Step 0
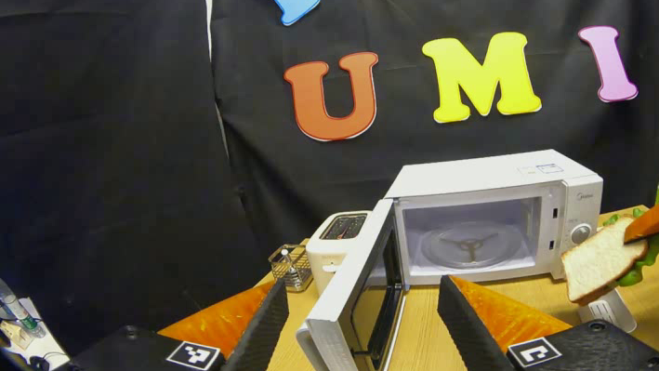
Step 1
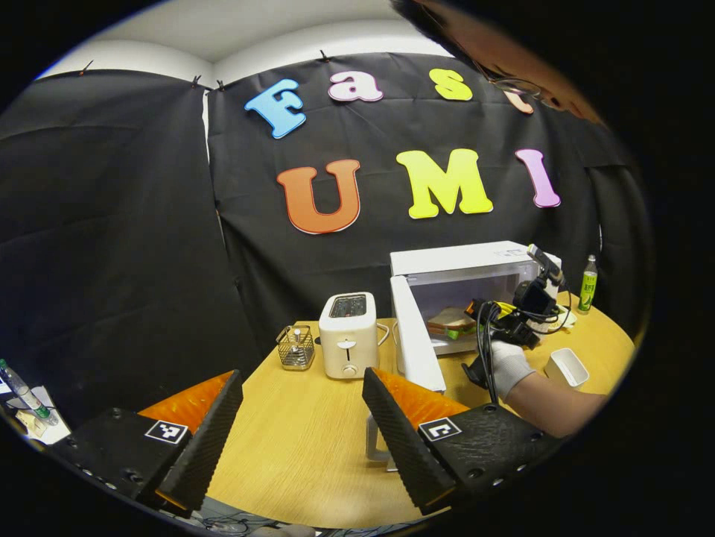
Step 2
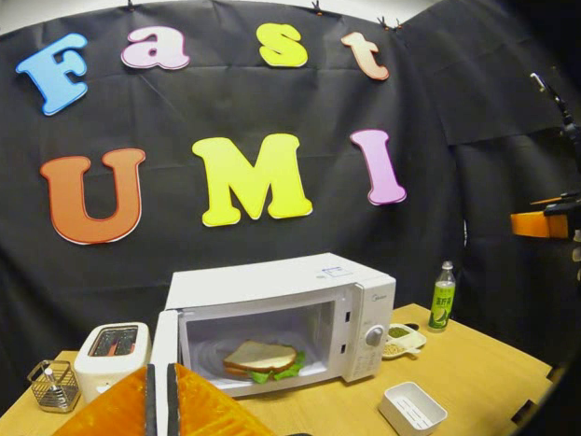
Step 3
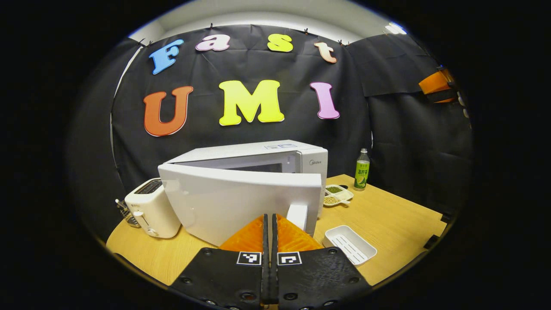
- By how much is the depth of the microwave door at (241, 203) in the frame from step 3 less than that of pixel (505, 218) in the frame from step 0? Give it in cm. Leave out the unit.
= 46.8
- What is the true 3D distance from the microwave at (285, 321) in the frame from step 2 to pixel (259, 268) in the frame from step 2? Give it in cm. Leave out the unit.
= 14.5
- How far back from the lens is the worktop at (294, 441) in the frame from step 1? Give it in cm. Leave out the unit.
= 29.6
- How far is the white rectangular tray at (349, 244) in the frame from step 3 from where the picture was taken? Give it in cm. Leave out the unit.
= 23.5
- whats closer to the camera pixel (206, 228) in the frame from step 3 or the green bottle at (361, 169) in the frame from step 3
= pixel (206, 228) in the frame from step 3
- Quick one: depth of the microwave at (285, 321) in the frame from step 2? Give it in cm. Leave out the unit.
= 61.6
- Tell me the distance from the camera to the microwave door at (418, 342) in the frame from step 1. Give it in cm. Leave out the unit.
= 23.0
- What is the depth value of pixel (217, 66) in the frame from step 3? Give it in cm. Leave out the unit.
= 56.2
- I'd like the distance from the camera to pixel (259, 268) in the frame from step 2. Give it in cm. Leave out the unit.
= 62.7
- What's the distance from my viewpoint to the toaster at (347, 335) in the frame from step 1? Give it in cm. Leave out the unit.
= 45.2
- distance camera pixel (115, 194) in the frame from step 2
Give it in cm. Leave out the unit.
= 68.4
